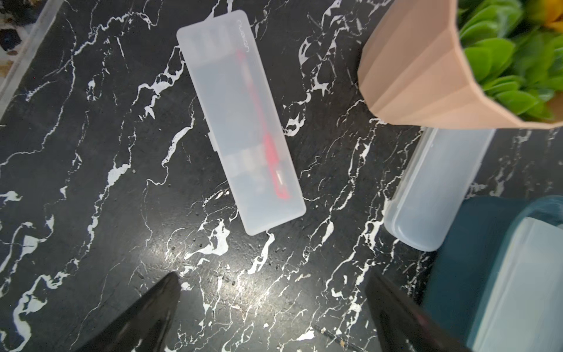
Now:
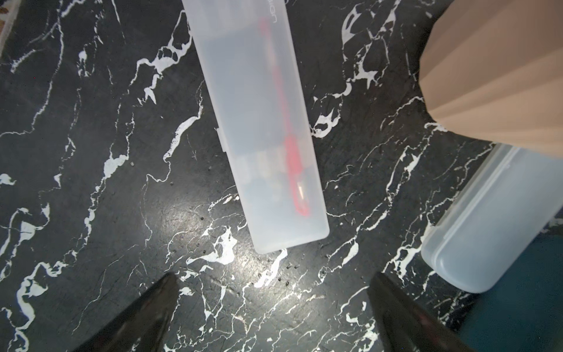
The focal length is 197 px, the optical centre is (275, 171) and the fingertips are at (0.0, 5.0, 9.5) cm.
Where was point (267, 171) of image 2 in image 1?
[252, 165]
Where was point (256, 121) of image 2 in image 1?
[239, 124]
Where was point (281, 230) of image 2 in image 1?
[267, 213]
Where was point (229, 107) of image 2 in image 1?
[218, 117]
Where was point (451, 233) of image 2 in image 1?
[402, 203]
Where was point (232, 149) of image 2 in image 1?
[222, 149]
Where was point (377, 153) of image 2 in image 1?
[337, 145]
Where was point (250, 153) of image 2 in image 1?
[237, 151]
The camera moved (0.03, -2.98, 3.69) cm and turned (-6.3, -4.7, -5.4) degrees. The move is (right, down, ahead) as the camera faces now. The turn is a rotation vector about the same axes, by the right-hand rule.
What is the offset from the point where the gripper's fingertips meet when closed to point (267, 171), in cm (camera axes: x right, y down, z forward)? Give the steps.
In image 1: (252, 165)
Lens distortion: small
Without the rotation = (252, 165) rotated by (6.3, 4.7, 5.4) degrees = (270, 142)
Shift in y = 142 − 171 = -29 px
Pixels from centre = 142 − 171 = -29 px
Depth = (focal length × move down − pixels from centre × move ahead) / shift = (197 × (-2.98) − (-29) × 3.69) / (-29) = (-587.06 − (-107.01)) / (-29) = -480.05 / (-29) = 16.6 cm
Right of the camera = (x − centre x) × depth / focal length = (267 − 275) × 16.6 / 197 = -0.7 cm
Down from the camera = (y − centre y) × depth / focal length = (171 − 171) × 16.6 / 197 = 0.0 cm
Offset = (right, down, depth) − fingertips = (-0.7, 0.0, 16.6) − (0.0, 5.0, 9.5) = (-0.7, -5.0, 7.1) cm
Is that point where the fingertips would close? no
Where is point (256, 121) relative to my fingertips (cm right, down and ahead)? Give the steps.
In image 1: (239, 124)
Lens distortion: small
Without the rotation = (239, 124) rotated by (6.3, 4.7, 5.4) degrees = (260, 99)
Shift in y = 99 − 121 = -22 px
Pixels from centre = 99 − 171 = -72 px
Depth = (focal length × move down − pixels from centre × move ahead) / shift = (197 × (-2.98) − (-72) × 3.69) / (-22) = (-587.06 − (-265.68)) / (-22) = -321.38 / (-22) = 14.6 cm
Right of the camera ≈ -1.4 cm
Down from the camera ≈ -3.5 cm
Offset = (right, down, depth) − fingertips = (-1.4, -3.5, 14.6) − (0.0, 5.0, 9.5) = (-1.4, -8.5, 5.1) cm
Is that point where the fingertips would close? no
